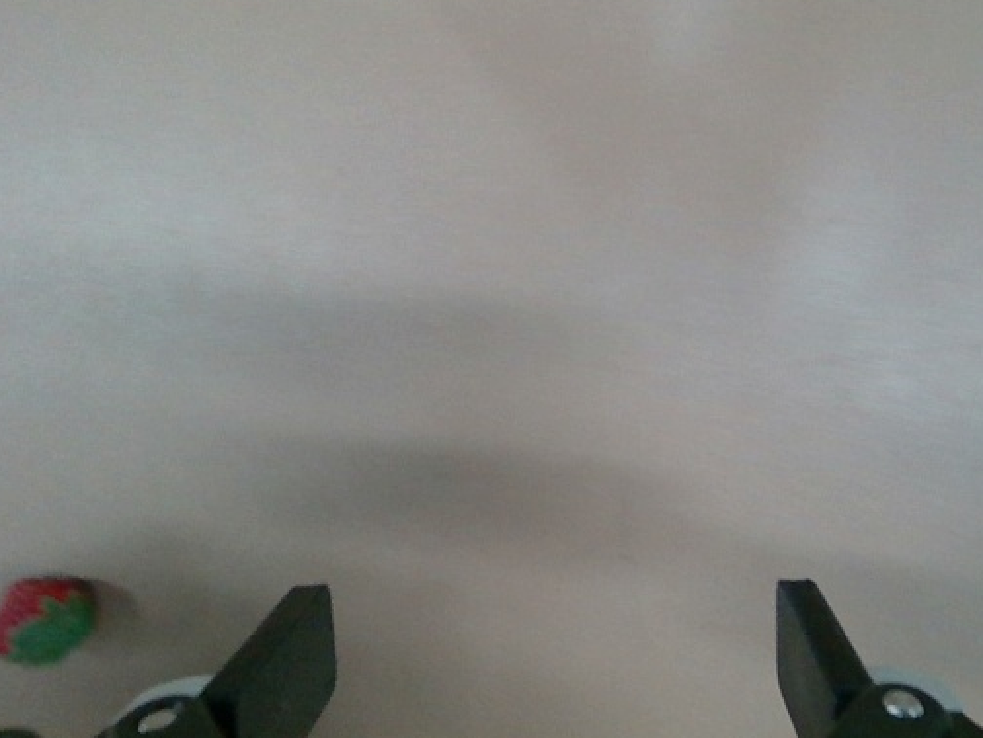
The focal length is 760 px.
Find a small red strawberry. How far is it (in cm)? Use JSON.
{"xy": [43, 617], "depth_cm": 29.2}
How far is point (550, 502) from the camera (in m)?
0.30
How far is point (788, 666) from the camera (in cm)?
13.8
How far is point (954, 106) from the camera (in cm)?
29.6
